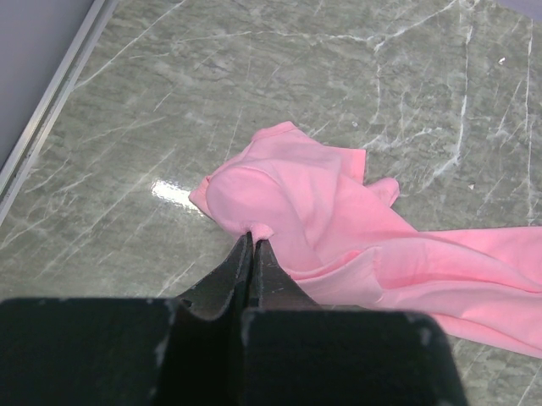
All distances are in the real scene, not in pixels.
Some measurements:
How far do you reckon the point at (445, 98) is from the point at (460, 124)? 4.1 centimeters
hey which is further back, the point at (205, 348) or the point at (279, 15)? the point at (279, 15)
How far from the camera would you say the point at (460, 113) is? 44.9 centimeters
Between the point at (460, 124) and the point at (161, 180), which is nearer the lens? the point at (161, 180)
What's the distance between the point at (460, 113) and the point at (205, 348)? 50.4 centimeters
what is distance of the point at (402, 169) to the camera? 42.3 centimeters
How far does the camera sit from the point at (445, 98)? 44.9 centimeters
